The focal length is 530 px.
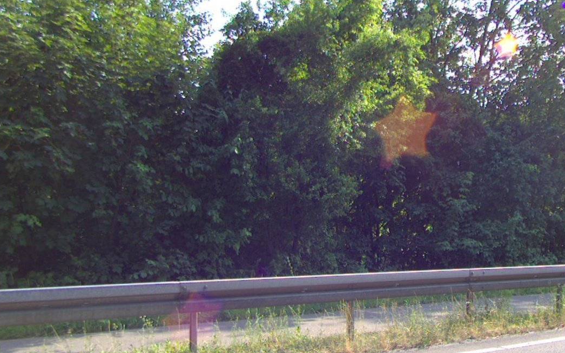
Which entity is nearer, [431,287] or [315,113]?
[431,287]

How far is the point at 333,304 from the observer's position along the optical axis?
898 cm

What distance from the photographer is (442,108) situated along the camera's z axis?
13913 mm

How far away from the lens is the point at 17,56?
818 cm

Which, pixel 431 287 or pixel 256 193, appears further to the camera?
pixel 256 193

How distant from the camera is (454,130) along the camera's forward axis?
43.9ft

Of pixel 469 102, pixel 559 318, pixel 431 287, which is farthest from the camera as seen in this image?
pixel 469 102

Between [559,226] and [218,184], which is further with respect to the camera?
[559,226]

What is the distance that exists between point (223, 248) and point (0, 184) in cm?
362

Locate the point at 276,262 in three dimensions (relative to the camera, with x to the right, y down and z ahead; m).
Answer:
(-0.10, 1.59, 10.22)

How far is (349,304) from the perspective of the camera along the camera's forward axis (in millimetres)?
9280

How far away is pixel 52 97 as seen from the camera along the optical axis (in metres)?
8.03

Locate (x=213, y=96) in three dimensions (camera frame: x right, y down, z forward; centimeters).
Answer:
(-123, -138, 988)

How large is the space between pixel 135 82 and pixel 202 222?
2.67 metres

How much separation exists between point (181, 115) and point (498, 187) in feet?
27.1

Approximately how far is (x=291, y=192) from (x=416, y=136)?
21.1 ft

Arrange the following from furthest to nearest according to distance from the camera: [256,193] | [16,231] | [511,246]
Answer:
1. [511,246]
2. [256,193]
3. [16,231]

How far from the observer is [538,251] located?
12854mm

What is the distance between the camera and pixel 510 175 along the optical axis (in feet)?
42.5

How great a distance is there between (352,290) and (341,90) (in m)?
4.98

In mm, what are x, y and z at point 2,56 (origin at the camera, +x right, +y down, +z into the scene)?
(-4585, -1875, 9292)

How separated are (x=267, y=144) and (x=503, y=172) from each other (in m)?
6.50

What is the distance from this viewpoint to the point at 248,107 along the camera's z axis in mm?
9697
